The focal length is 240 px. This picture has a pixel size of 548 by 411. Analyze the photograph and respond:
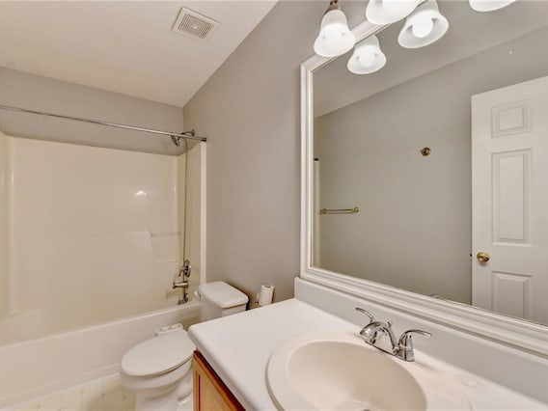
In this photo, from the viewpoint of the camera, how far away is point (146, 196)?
8.05ft

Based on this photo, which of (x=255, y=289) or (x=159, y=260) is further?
(x=159, y=260)

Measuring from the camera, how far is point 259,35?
149 cm

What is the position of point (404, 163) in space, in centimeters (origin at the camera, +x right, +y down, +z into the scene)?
(46, -15, 88)

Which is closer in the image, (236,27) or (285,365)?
(285,365)

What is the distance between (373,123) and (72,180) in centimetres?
248

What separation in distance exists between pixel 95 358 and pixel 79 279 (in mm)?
810

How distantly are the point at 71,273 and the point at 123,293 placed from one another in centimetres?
45

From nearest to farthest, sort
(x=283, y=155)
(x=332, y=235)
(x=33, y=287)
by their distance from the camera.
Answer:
(x=332, y=235), (x=283, y=155), (x=33, y=287)

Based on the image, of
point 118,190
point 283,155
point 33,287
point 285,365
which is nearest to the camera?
point 285,365

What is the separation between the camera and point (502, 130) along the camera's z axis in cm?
66

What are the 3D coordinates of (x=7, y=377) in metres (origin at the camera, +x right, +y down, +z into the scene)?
(-1.56, 1.01, 1.32)

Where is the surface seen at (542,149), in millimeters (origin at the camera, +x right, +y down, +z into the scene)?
(615, -130, 596)

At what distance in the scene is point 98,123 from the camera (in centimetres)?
175

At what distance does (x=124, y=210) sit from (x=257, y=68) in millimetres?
1851

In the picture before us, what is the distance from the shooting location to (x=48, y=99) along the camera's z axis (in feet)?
6.65

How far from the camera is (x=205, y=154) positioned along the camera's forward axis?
6.85 ft

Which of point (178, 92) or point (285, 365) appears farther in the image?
point (178, 92)

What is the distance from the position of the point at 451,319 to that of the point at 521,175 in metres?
0.40

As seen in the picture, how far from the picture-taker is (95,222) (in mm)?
2170

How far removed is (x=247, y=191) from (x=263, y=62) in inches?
30.7

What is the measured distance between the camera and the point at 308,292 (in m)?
1.07

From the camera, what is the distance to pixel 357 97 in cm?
103
